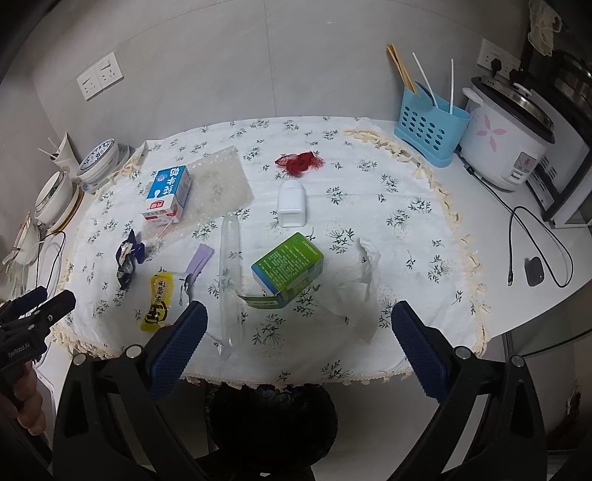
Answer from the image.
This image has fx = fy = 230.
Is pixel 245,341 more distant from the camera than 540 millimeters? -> no
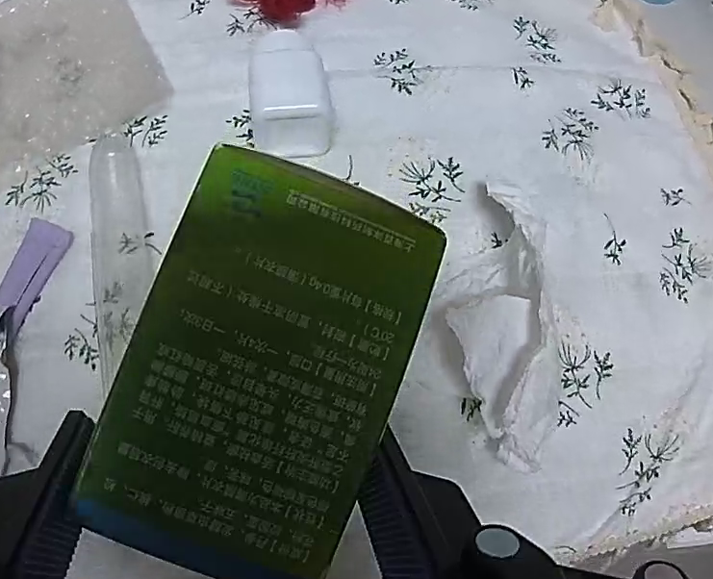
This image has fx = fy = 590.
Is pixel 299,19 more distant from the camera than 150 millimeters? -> yes
